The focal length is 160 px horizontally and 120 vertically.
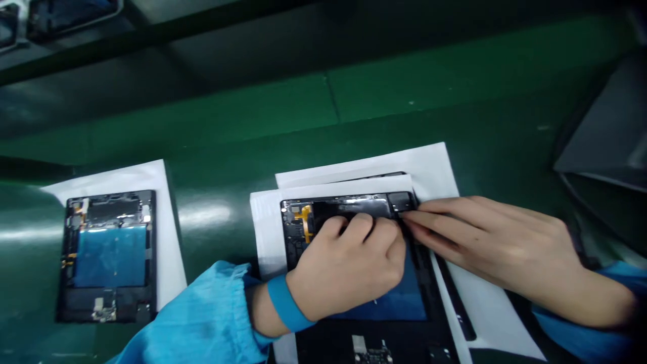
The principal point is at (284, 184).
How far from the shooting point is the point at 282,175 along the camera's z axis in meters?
0.222

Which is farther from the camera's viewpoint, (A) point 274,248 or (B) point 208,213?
(B) point 208,213

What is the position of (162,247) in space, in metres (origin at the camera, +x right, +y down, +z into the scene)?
(-0.176, 0.121, 0.235)

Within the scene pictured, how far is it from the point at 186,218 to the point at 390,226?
262 mm

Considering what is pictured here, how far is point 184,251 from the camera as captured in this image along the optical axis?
0.765 ft

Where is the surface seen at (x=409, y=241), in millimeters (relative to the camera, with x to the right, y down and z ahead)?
(143, 86, 185)

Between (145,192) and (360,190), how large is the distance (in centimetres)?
31.5

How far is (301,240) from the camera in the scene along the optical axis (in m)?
0.202

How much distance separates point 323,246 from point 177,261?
0.210 metres

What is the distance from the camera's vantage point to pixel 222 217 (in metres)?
0.234

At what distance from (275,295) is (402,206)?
0.598 ft

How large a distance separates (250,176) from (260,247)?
0.127 m

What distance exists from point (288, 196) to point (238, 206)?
77mm

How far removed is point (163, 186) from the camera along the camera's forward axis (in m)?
0.250

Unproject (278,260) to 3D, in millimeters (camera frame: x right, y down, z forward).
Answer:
(-7, 126, 203)

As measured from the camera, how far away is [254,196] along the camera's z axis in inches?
8.87

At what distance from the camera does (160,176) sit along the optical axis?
0.253 meters

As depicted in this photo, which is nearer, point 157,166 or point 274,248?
point 274,248

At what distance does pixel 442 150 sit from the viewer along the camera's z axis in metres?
0.179

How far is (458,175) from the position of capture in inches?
8.37
